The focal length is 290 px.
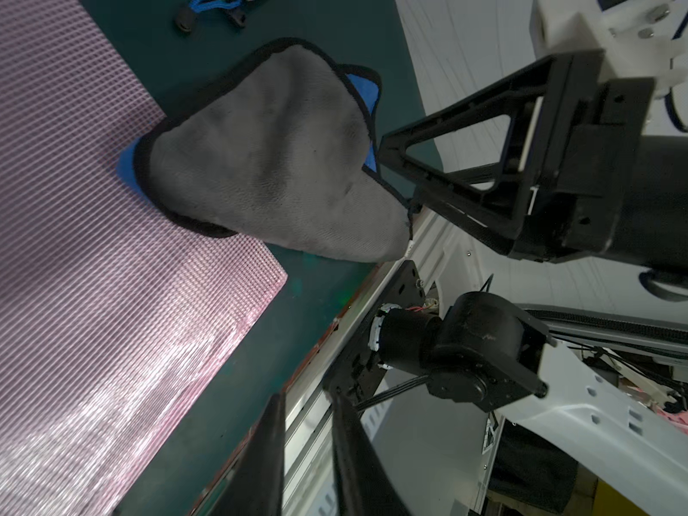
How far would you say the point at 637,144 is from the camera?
13.8 centimetres

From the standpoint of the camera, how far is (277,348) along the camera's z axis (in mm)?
244

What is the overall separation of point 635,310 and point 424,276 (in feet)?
1.142

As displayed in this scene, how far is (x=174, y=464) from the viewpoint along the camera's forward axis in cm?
18.4

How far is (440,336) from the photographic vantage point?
0.254 meters

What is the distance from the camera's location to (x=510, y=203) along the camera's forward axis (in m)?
0.160

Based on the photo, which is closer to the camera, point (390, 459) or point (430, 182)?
point (430, 182)

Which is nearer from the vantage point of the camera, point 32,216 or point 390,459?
point 32,216

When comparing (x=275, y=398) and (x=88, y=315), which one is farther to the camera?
(x=88, y=315)

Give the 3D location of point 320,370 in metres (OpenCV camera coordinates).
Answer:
(-0.025, 0.102, 0.283)

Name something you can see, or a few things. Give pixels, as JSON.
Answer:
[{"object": "pink mesh document bag", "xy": [38, 224]}]

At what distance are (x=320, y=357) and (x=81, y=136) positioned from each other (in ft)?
0.788

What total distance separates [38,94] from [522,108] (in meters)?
0.246

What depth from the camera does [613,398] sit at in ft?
0.745

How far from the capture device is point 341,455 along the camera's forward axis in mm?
74

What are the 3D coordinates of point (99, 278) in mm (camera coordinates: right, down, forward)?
(-139, 11, 150)

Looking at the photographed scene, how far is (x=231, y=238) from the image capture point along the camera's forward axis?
0.209 m

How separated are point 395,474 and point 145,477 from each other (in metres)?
0.311
